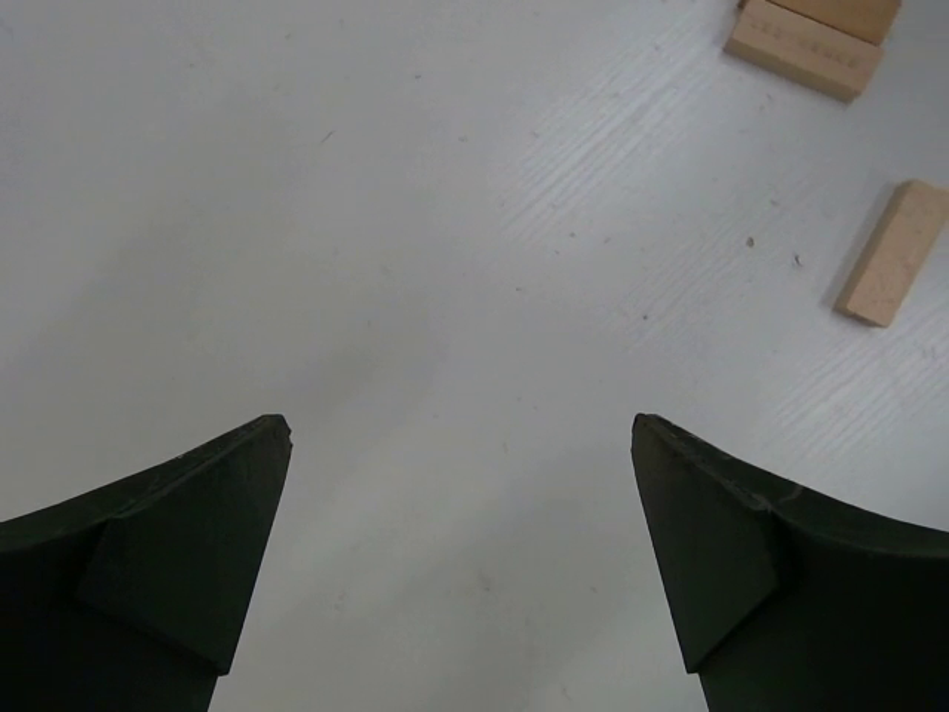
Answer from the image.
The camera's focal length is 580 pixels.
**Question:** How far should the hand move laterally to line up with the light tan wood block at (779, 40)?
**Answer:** Right 0.165 m.

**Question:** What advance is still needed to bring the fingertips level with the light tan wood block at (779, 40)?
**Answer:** Roughly 0.240 m.

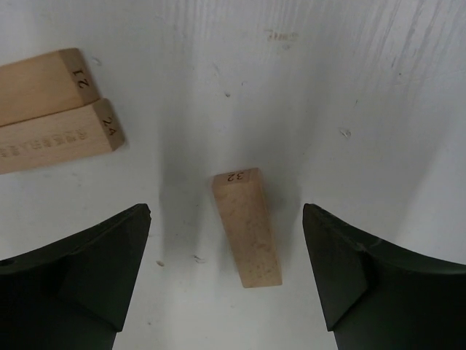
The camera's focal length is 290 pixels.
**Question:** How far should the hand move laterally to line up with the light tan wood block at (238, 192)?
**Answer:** Right 0.008 m.

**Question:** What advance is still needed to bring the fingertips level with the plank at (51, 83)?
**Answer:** Roughly 0.031 m.

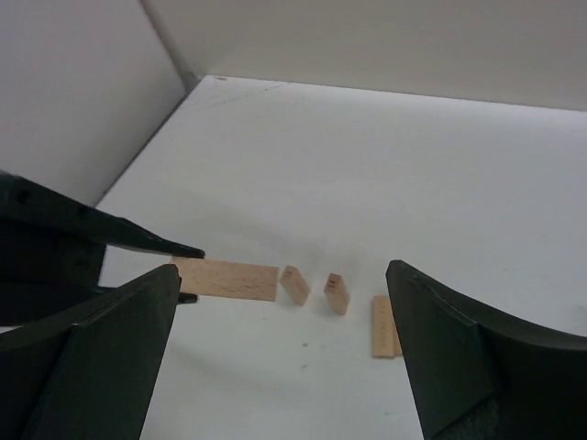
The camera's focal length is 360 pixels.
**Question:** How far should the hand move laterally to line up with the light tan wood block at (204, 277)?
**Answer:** Left 0.057 m.

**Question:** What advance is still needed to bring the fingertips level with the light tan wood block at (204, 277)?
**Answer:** Roughly 0.051 m.

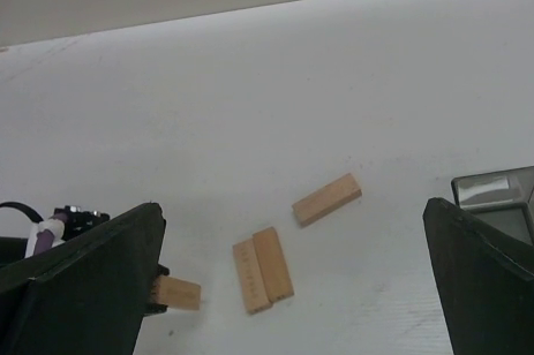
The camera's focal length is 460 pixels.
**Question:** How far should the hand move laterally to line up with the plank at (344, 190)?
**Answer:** Right 0.044 m.

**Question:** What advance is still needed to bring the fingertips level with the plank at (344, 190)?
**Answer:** Roughly 0.203 m.

